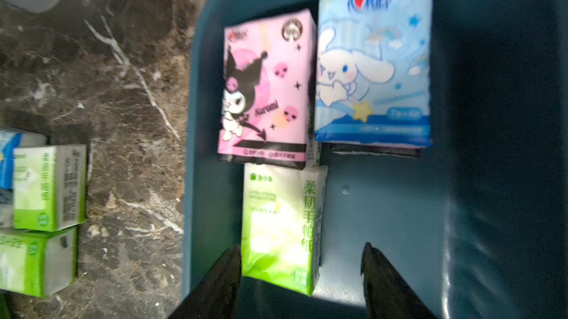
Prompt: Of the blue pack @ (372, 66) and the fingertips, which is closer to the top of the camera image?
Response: the blue pack @ (372, 66)

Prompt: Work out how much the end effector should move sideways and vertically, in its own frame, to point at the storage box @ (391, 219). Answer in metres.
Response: 0.06 metres right, 0.03 metres down

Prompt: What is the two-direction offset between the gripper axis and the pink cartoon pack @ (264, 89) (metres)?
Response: 0.02 metres left, 0.06 metres up

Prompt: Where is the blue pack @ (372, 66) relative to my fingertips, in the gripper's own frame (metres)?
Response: 0.03 metres right, 0.07 metres up, 0.04 metres forward

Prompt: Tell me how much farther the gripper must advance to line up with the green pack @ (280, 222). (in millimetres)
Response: 35 millimetres

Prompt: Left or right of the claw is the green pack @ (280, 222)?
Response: left

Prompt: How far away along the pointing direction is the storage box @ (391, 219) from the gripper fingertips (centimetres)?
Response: 5 centimetres

